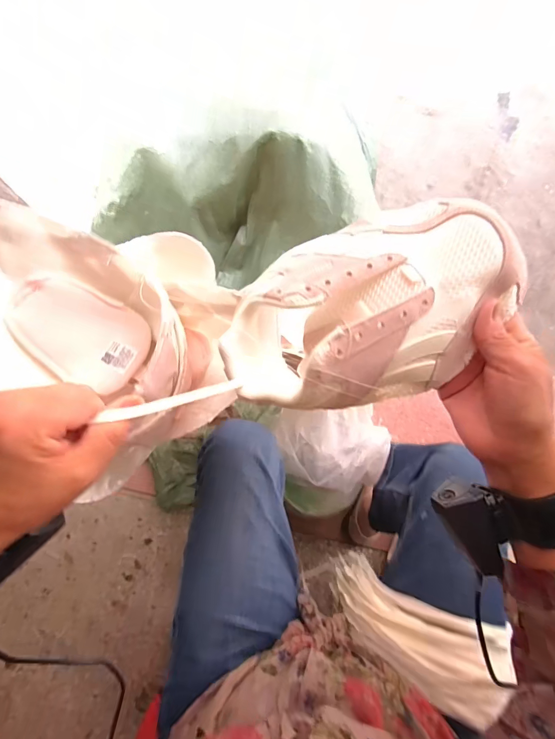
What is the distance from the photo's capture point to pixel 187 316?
37.7 centimetres

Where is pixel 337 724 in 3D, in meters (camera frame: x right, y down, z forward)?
(0.041, 0.240, 0.252)

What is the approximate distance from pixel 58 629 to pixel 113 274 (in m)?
0.877

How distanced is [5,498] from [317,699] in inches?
12.56

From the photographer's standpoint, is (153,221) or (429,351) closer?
(429,351)

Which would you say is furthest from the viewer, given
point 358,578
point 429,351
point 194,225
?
point 194,225

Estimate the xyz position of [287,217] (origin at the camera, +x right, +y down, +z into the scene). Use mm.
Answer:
(21, -330, 811)

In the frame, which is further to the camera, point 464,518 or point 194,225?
point 194,225

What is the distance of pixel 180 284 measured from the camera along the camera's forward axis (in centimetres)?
34.5

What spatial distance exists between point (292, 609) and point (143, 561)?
53.0 centimetres

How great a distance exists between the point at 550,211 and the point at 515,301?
118.6cm

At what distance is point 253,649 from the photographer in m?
0.405

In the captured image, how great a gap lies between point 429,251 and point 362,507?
66.5 centimetres

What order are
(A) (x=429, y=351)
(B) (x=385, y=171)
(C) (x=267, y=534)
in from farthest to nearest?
(B) (x=385, y=171), (C) (x=267, y=534), (A) (x=429, y=351)

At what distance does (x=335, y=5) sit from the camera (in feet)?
3.712

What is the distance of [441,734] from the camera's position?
0.341 meters

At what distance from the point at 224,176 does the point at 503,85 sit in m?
1.130

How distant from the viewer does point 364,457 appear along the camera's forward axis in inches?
22.82

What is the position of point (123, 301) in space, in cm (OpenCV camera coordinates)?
(-14.6, -6.4, 35.2)

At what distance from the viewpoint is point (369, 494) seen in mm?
789

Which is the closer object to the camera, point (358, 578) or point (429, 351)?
point (429, 351)

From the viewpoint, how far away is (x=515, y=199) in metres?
1.149

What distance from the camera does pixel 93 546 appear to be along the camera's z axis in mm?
853
